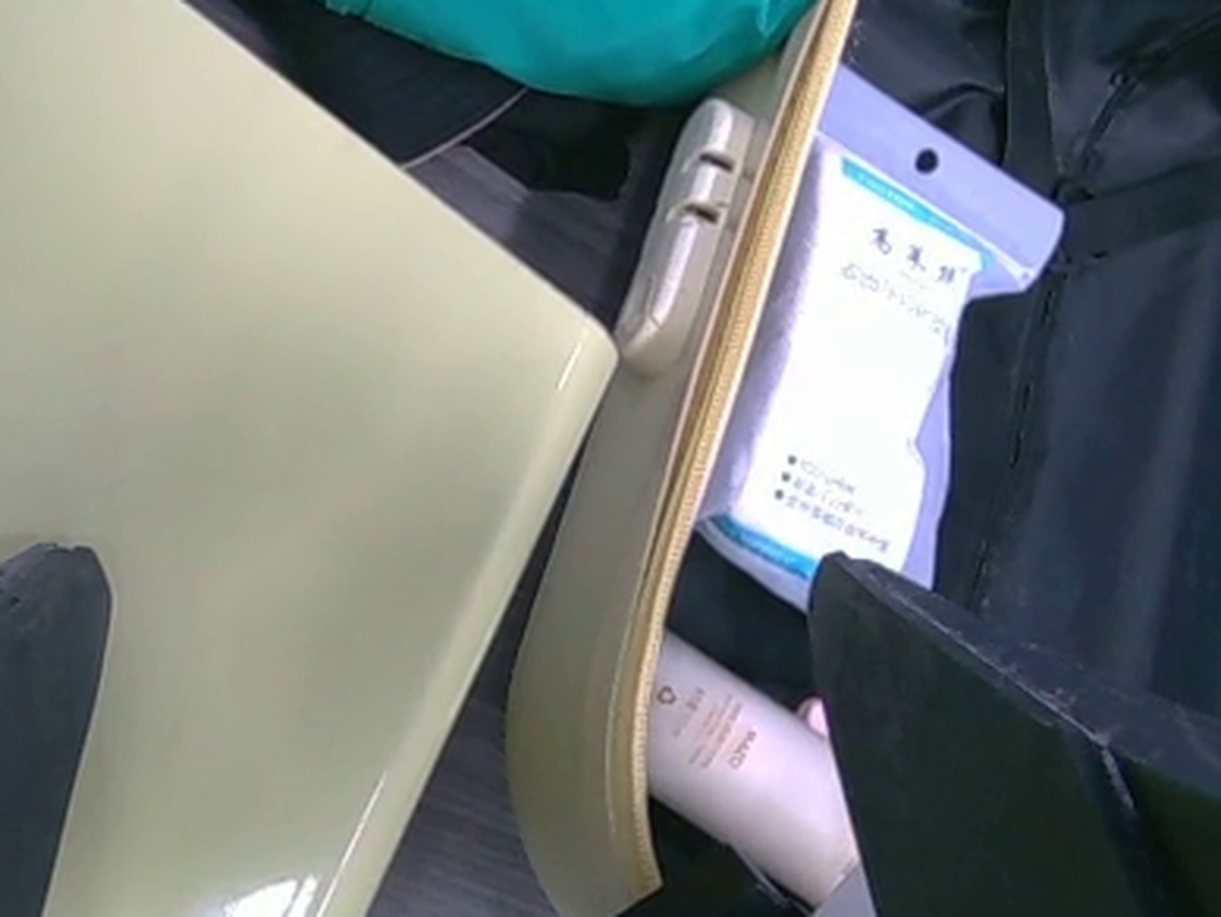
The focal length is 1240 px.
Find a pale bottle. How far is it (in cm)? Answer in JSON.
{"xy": [748, 764], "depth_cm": 34.0}
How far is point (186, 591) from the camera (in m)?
0.165
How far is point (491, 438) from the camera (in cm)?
18.9
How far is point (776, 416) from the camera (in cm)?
35.2
